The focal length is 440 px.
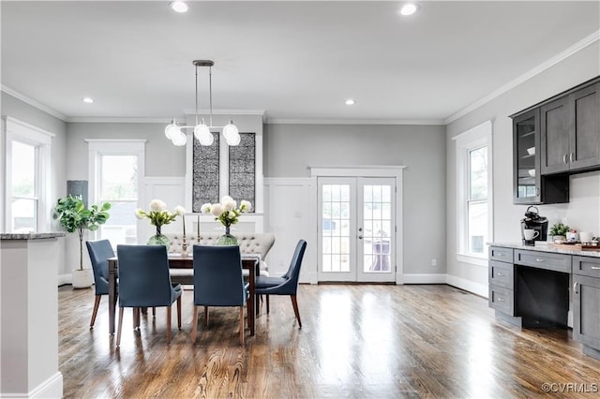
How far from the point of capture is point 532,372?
316cm

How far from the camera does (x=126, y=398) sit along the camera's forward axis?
2.69 meters

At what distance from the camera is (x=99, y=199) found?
768 cm

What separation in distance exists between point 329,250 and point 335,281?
1.79 ft

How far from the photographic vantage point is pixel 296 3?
3.48 metres

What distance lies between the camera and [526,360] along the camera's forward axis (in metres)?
3.43

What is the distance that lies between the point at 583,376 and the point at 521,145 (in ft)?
9.27

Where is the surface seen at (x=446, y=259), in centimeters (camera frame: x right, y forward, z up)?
(258, 771, -106)

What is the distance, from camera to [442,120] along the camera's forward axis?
25.5ft

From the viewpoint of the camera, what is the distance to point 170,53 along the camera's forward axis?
4586 millimetres

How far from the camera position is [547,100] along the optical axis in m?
4.54

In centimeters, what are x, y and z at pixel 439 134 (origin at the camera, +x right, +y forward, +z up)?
(248, 783, 116)

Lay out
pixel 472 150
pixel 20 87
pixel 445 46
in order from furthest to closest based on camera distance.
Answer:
1. pixel 472 150
2. pixel 20 87
3. pixel 445 46

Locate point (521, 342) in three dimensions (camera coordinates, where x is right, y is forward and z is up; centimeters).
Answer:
(199, 395, -129)

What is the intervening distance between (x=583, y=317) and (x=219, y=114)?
18.5 feet

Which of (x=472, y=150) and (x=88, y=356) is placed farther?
(x=472, y=150)

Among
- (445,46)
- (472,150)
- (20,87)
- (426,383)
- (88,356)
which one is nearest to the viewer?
(426,383)

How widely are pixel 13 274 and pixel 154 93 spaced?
4182 mm

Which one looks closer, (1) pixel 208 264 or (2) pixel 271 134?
(1) pixel 208 264

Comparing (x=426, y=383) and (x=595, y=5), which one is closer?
(x=426, y=383)

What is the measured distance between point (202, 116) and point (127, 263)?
3.89 metres

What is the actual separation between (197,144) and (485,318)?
4887mm

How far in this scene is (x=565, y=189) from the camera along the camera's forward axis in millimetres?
4582
